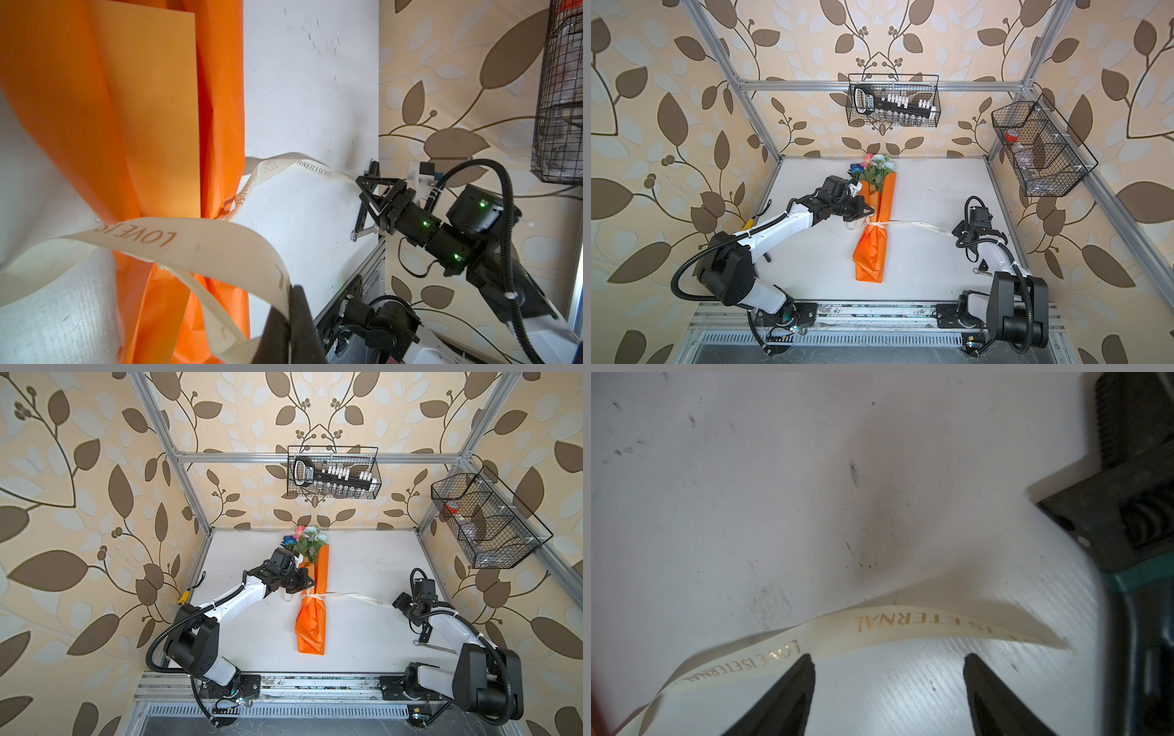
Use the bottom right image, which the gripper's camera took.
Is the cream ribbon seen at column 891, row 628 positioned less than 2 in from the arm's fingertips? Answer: yes
